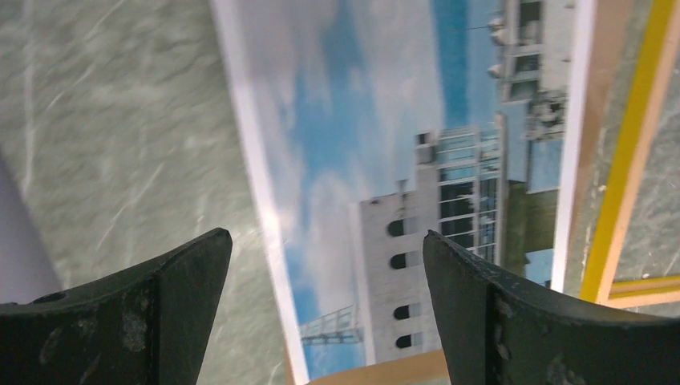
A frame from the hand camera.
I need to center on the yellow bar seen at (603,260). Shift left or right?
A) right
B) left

A

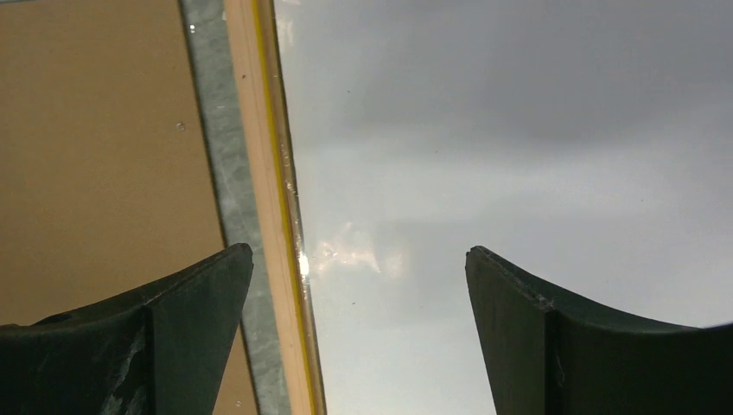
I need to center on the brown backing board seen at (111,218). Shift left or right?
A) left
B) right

A

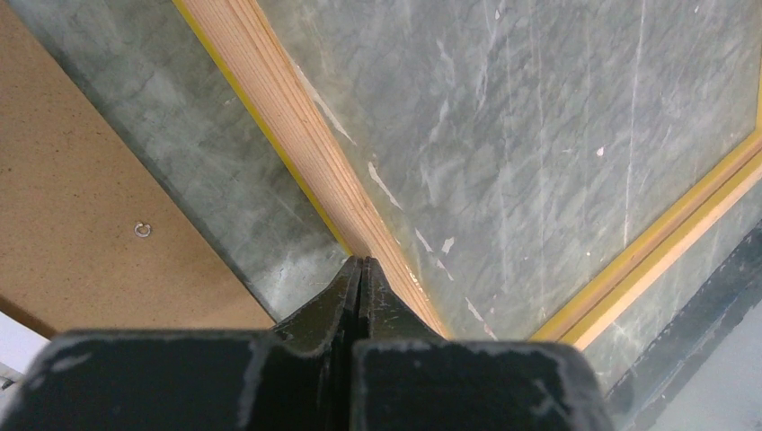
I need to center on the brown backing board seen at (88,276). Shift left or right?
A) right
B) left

B

